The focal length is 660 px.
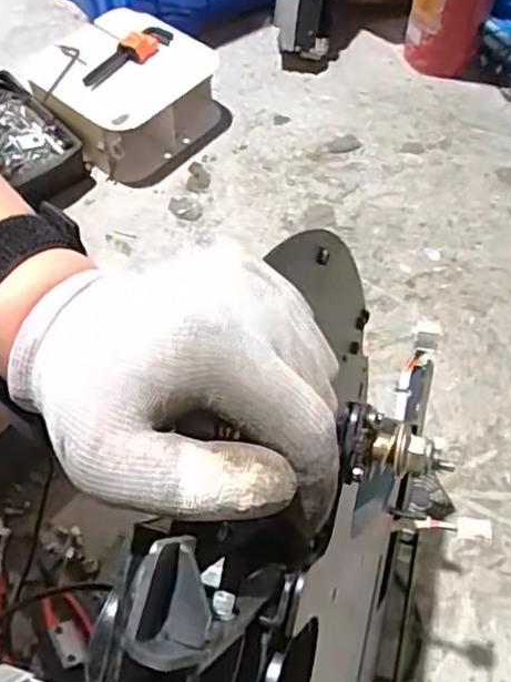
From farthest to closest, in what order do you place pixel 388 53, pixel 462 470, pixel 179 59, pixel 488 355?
pixel 388 53 → pixel 179 59 → pixel 488 355 → pixel 462 470

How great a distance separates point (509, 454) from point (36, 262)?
2.295 ft

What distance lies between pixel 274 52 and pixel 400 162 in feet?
1.132

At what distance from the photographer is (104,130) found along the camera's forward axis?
975mm

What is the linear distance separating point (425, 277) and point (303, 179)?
26.6 centimetres

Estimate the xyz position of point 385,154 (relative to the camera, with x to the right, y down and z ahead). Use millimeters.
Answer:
(216, -310, 1064)

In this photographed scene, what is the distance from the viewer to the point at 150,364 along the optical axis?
0.694 feet

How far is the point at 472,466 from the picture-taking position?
31.71 inches

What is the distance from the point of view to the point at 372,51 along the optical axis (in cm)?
119.6

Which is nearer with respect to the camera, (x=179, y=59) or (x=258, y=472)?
(x=258, y=472)

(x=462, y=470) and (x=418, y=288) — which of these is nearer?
(x=462, y=470)

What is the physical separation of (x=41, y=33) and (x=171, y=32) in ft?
1.051

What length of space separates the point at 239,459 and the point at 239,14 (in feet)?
3.974

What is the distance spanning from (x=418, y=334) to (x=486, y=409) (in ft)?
1.087

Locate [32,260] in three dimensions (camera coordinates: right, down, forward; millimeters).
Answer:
(-88, -32, 262)

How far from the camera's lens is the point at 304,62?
1173mm

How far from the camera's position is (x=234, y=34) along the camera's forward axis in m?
1.244

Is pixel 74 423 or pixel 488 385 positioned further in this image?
pixel 488 385

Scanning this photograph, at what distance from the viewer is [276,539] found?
27.8 cm

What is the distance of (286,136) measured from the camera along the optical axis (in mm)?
1099

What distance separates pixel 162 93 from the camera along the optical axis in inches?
38.63

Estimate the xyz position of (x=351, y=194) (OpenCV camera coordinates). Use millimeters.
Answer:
(155, -235, 1032)

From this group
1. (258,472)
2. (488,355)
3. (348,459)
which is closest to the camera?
(258,472)
